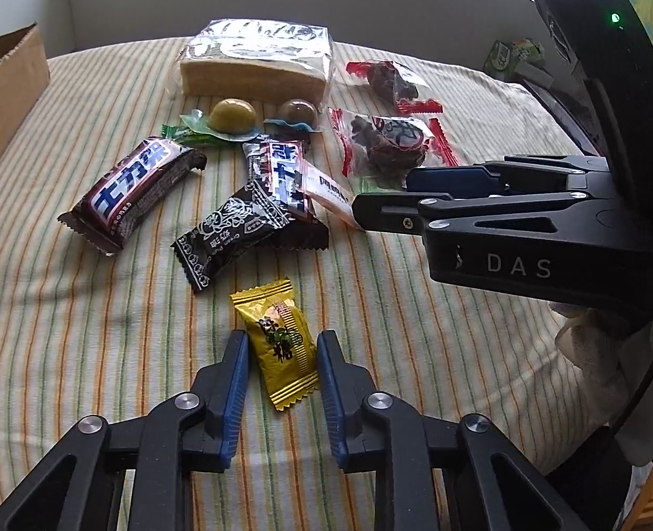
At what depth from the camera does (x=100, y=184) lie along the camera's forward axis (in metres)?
0.118

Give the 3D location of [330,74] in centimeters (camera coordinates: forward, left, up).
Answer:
(19.8, -0.7, 13.3)

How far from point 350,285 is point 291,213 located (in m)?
0.042

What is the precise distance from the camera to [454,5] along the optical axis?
582mm

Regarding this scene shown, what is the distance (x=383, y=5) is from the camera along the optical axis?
0.577m

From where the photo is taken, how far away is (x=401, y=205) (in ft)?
0.455

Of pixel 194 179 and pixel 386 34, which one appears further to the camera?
pixel 386 34

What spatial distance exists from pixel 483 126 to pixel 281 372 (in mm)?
296

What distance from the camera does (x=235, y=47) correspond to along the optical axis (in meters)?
0.183

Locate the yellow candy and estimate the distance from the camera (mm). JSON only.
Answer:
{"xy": [278, 343], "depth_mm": 115}

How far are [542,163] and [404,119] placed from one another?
0.298 ft

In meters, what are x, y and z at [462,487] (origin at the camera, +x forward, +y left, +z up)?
(0.056, -0.033, -0.050)

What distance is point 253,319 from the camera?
11.5 cm

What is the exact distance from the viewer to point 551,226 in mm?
76

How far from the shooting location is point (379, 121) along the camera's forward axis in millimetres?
181

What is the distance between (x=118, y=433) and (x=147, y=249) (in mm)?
90

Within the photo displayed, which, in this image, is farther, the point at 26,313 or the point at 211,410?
the point at 26,313

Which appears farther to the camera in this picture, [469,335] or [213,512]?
[469,335]
